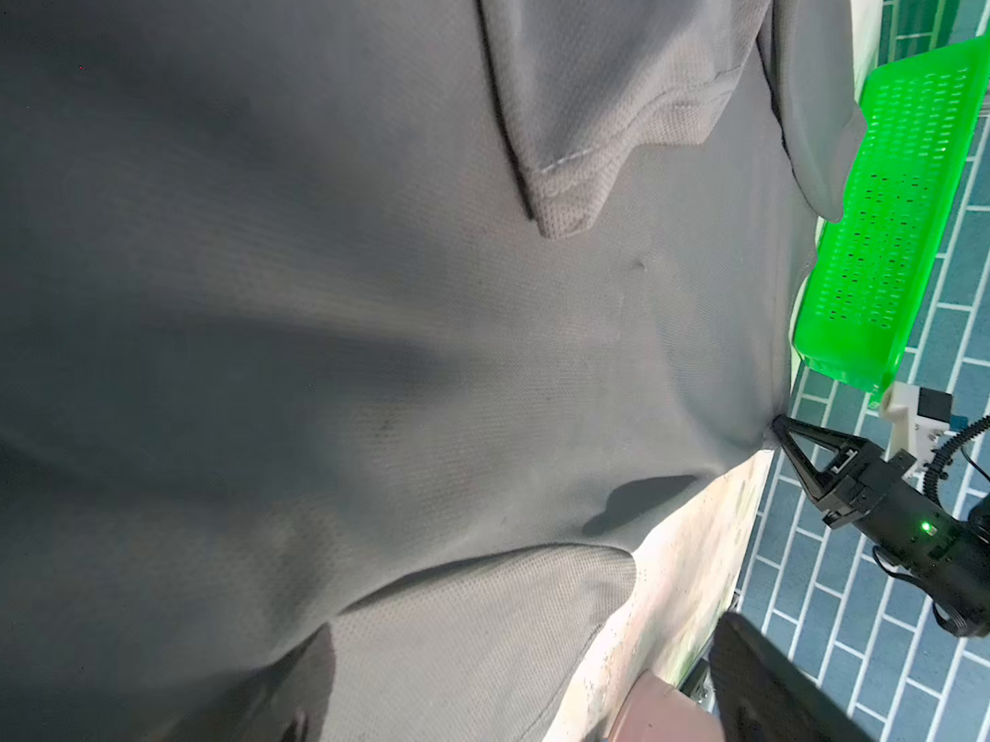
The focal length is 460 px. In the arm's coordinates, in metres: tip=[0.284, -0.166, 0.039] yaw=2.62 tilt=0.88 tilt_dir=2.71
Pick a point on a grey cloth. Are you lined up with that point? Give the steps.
Grey cloth: pixel (258, 375)
Spot straight below the gripper: (417, 558)
Error right in the image ≈ -0.025 m
Error up in the image ≈ 0.054 m
Image right, in the arm's axes = (cos(yaw), sin(yaw)) = (cos(2.62), sin(2.62)) = (-0.867, 0.498)
Image up, in the arm's axes = (-sin(yaw), cos(yaw)) = (-0.498, -0.867)
Move = error right · image right + error up · image up = -0.025 · (-0.867, 0.498) + 0.054 · (-0.498, -0.867) = (-0.005, -0.059) m
Target = tip + move = (0.284, -0.166) + (-0.005, -0.059) = (0.279, -0.225) m
Distance to move = √((-0.005)² + (-0.059)²) = 0.059 m
Lined up (within 0.02 m)? 0.059 ≥ 0.02, so no
